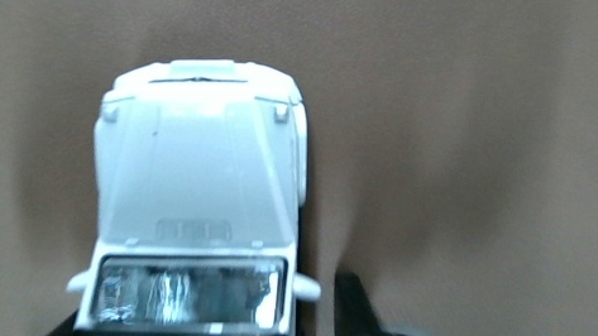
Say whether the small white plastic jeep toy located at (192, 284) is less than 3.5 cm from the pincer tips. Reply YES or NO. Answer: NO
